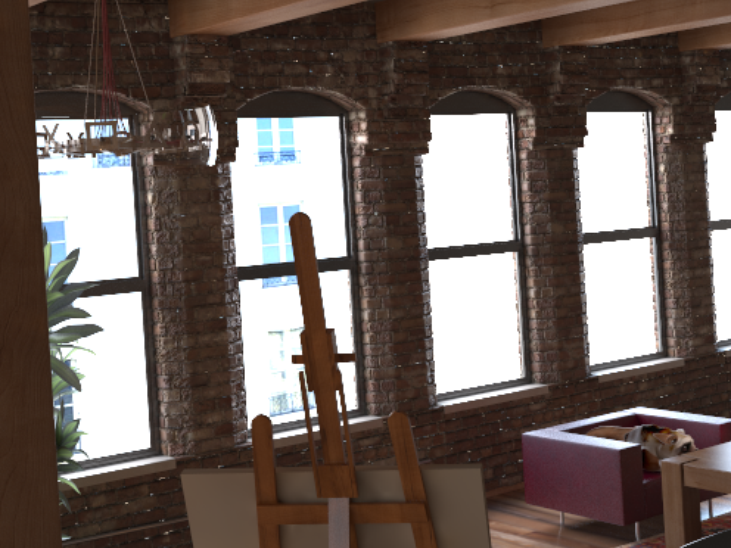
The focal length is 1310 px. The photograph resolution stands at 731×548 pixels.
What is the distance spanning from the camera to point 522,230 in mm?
9473

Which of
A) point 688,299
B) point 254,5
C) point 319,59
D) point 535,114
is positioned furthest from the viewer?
point 688,299

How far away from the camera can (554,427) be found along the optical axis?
8278mm

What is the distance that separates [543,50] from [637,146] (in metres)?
1.39

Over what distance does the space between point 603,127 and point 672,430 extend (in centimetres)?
294

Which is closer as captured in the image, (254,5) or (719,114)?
(254,5)

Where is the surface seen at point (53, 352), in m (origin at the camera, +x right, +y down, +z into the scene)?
(-1.59, 0.40, 6.90)

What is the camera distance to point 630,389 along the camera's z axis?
9906 mm

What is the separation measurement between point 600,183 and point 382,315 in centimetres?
238

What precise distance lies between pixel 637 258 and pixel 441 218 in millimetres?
1965

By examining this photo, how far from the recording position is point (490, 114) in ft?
30.6

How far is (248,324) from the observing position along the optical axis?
8.22 metres

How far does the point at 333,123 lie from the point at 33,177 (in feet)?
20.8

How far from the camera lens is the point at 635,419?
8545mm

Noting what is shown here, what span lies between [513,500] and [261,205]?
2.67 metres

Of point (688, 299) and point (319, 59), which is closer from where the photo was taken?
point (319, 59)

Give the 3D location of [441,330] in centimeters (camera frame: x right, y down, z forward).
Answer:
(53, 39, 909)

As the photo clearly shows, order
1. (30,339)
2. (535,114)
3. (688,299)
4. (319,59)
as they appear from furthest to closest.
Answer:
(688,299), (535,114), (319,59), (30,339)

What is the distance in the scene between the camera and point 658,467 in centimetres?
781

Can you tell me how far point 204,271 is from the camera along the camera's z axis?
7853 millimetres

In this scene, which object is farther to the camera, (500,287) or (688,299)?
(688,299)

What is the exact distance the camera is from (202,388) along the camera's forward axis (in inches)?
310

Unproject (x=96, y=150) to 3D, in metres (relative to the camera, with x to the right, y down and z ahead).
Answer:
(-0.98, -0.45, 4.85)
